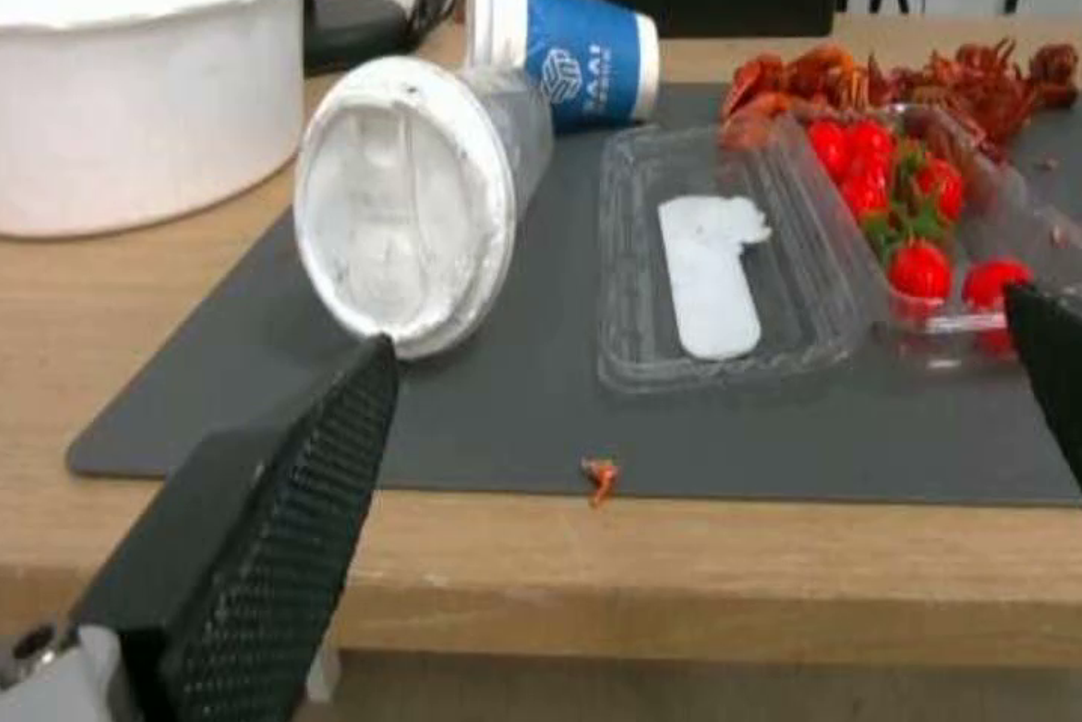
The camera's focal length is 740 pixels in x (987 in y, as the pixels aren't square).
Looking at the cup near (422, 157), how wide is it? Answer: 85 millimetres
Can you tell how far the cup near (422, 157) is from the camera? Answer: 277 millimetres
